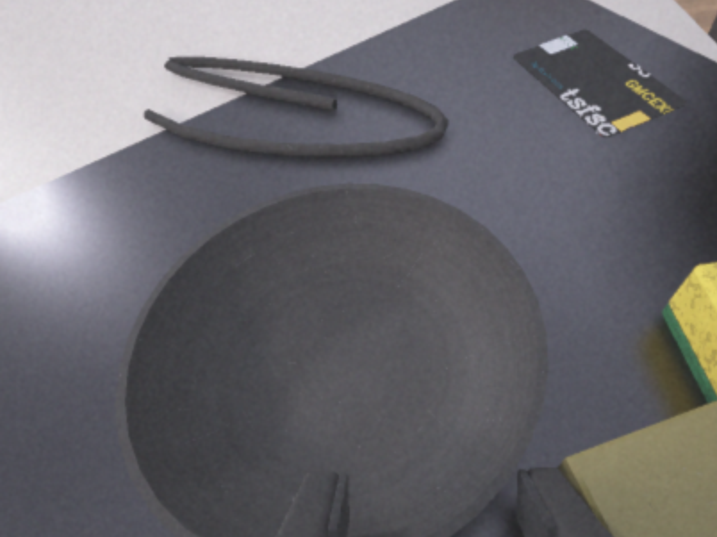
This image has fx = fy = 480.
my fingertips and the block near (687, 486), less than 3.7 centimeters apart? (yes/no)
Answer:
No
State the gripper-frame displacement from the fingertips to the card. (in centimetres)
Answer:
right by 10.3, up by 15.1, forward by 15.4
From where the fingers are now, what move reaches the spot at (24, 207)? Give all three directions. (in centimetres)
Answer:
left by 20.1, up by 8.2, forward by 12.8
